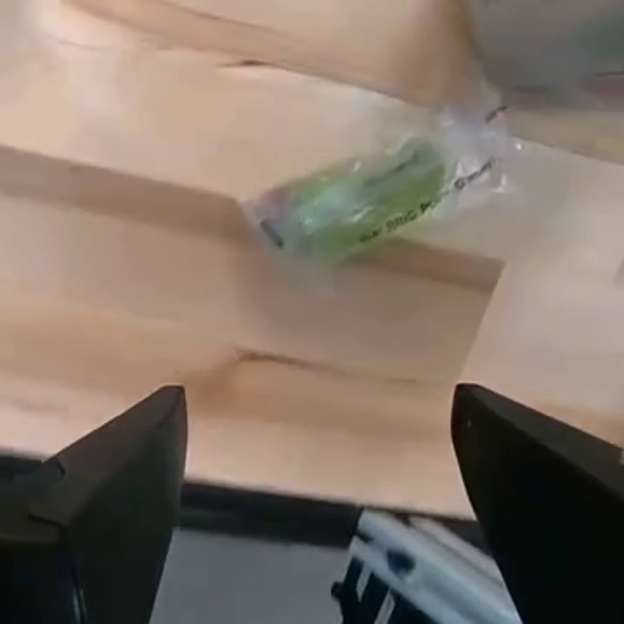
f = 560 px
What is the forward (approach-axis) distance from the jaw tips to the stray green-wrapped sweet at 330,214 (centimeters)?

6.6

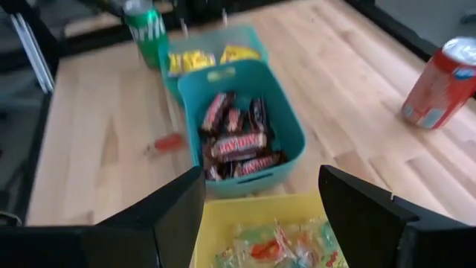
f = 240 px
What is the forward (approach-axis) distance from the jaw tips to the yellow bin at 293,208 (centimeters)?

13.8

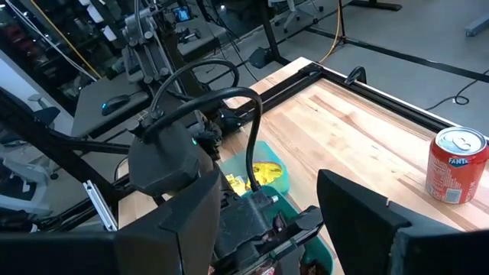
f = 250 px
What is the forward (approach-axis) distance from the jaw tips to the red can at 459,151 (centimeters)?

21.3

